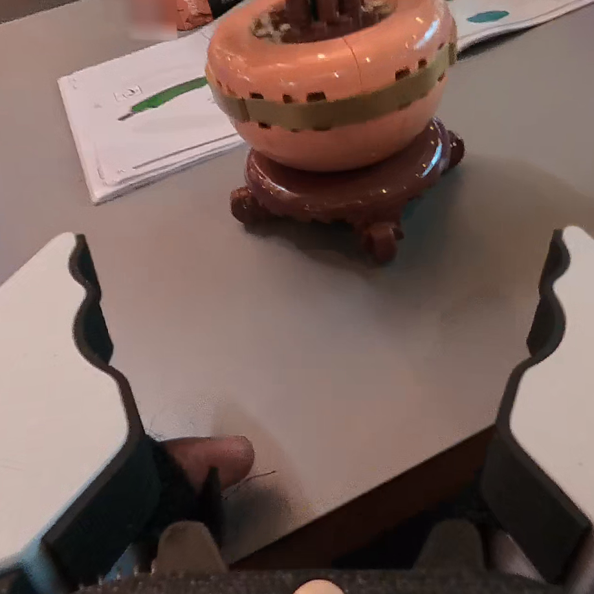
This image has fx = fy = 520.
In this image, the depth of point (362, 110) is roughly one hundred forty-one millimetres.
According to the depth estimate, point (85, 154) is two hundred seventy-four millimetres from the camera.
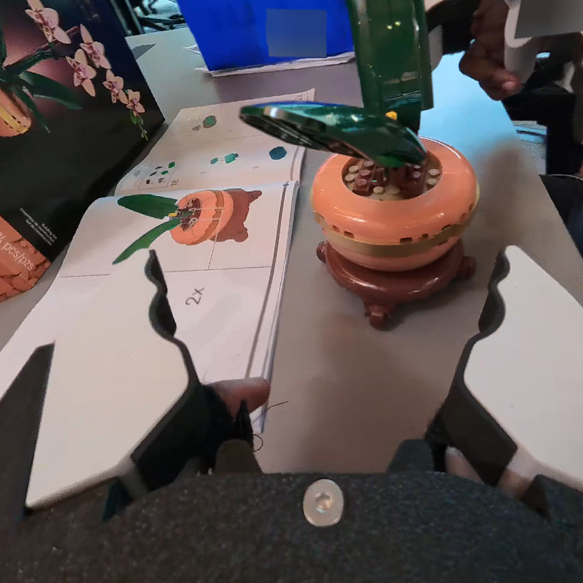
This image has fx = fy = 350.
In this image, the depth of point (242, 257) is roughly two hundred forty-nine millimetres.
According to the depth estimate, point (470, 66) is two hundred fifty-seven millimetres from the camera.
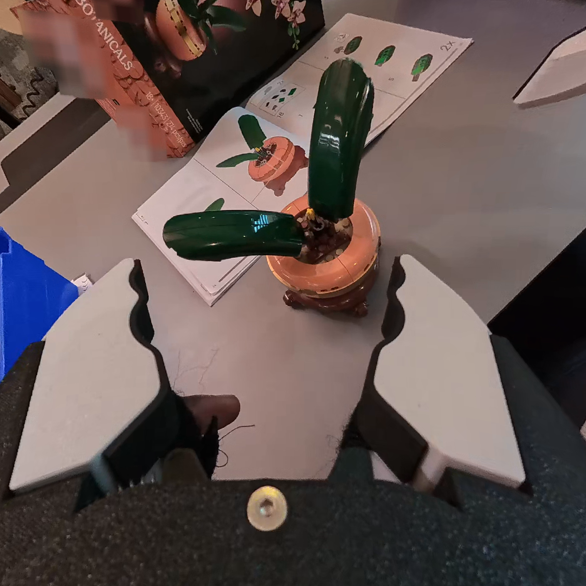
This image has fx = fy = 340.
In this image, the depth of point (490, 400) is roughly seventy-four millimetres.
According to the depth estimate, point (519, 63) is three hundred thirty-three millimetres from the camera.
